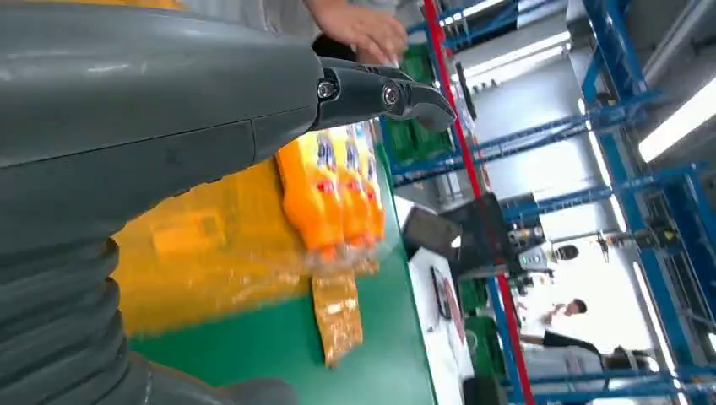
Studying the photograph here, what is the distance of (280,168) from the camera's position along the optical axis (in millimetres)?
465

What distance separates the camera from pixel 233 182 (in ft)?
1.34
